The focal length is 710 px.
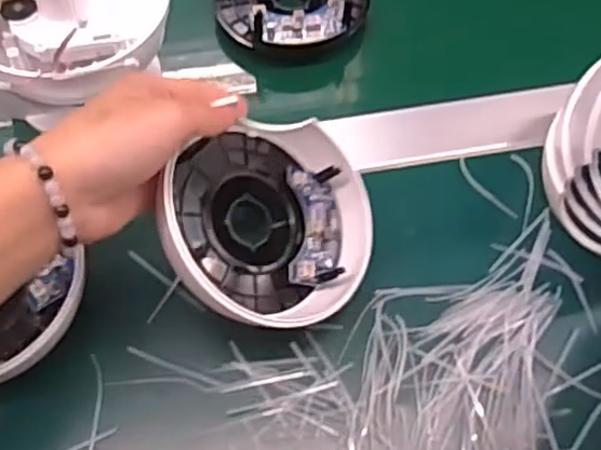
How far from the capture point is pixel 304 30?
454mm

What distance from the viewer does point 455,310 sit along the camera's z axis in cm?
38.8

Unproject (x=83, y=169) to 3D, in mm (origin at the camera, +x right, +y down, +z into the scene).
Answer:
(-85, -21, 274)

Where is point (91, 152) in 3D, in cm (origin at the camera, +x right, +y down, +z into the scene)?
(-8.2, -2.8, 27.5)

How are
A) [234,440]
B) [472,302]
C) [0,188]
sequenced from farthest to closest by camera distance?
[472,302], [234,440], [0,188]

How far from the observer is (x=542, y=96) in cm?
48.5

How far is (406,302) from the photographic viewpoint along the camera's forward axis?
386 mm

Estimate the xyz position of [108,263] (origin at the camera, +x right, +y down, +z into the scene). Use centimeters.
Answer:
(-10.8, 2.2, 39.5)

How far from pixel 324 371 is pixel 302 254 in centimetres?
6.2

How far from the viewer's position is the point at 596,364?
0.375 metres

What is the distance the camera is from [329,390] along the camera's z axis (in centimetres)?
36.2

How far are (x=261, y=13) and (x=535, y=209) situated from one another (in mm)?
204

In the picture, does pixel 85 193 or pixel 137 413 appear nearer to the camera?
pixel 85 193

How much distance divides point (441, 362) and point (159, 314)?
5.96 inches

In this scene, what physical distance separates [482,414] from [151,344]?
17.3 centimetres

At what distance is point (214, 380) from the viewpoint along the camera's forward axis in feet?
1.189

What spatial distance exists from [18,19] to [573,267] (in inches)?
13.31

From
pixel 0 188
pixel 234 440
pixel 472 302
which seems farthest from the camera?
pixel 472 302

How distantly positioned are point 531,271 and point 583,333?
1.65 inches

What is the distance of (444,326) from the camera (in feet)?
1.255

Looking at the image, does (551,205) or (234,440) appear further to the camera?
(551,205)

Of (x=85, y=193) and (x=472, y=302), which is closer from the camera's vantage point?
(x=85, y=193)

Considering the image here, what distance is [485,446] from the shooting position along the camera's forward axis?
0.355 metres
